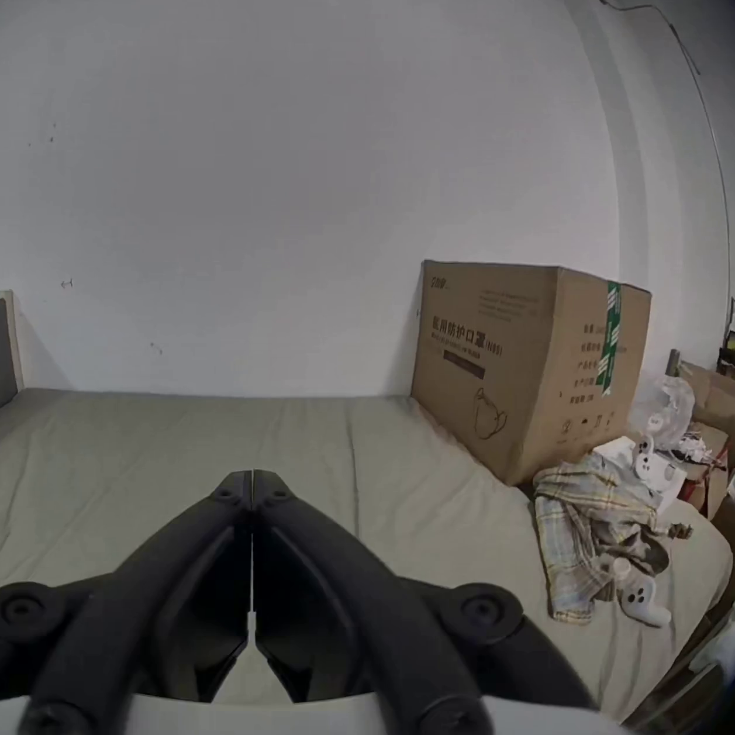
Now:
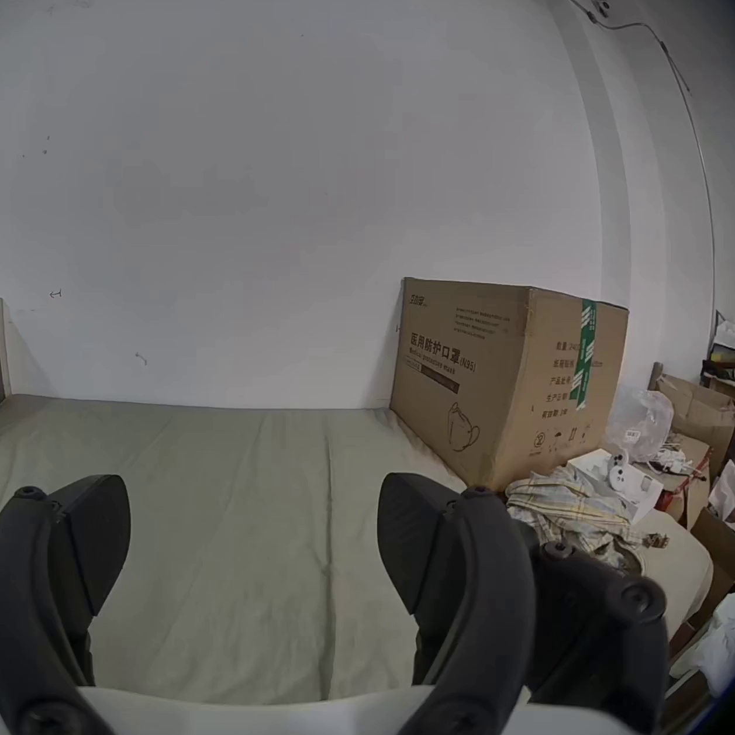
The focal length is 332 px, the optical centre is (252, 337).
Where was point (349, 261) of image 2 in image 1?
[368, 243]
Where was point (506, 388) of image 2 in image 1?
[534, 372]
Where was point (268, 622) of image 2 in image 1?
hidden
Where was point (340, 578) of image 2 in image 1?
hidden
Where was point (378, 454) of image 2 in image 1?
[402, 443]
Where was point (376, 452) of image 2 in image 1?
[400, 441]
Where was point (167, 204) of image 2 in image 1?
[179, 189]
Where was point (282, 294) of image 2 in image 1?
[300, 278]
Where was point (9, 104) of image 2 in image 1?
[13, 95]
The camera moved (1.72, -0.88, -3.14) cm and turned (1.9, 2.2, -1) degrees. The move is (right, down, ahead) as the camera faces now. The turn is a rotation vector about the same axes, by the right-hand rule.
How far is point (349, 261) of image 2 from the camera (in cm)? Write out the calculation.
Same point in image 1: (368, 243)
Lens distortion: too large to triangulate
Estimated depth ≈ 109.1 cm
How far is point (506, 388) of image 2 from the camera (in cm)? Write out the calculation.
Same point in image 1: (534, 372)
Lens distortion: too large to triangulate
Estimated depth ≈ 59.0 cm
